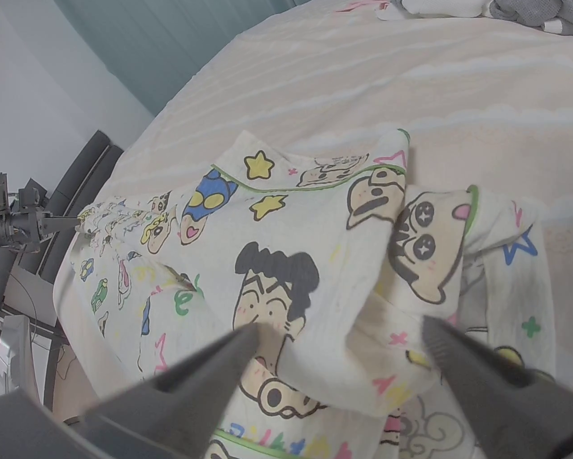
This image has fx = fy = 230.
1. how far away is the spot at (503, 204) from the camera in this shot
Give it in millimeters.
72mm
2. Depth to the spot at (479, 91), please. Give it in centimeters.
12.1cm
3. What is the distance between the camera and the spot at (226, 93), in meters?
0.416m
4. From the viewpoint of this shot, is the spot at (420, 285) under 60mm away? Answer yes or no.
no
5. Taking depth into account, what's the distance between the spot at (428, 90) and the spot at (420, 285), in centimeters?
16.7cm
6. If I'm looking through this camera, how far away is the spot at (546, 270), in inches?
2.2in
